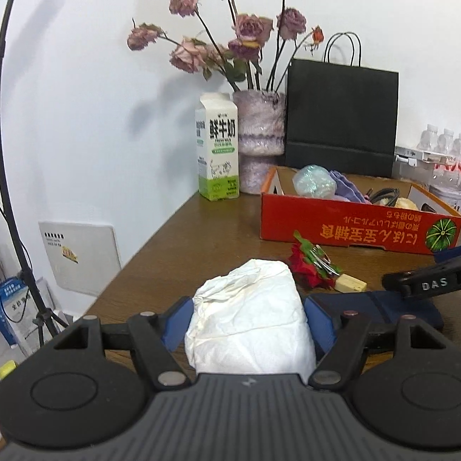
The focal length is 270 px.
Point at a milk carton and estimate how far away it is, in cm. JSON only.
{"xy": [217, 112], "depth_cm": 49.0}
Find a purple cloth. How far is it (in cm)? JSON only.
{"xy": [347, 189], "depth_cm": 39.8}
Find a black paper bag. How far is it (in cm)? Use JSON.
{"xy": [341, 109], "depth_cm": 50.7}
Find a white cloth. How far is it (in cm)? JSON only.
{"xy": [248, 325], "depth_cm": 12.5}
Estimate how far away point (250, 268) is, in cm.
17.6
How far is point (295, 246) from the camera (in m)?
0.286
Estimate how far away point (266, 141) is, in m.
0.543
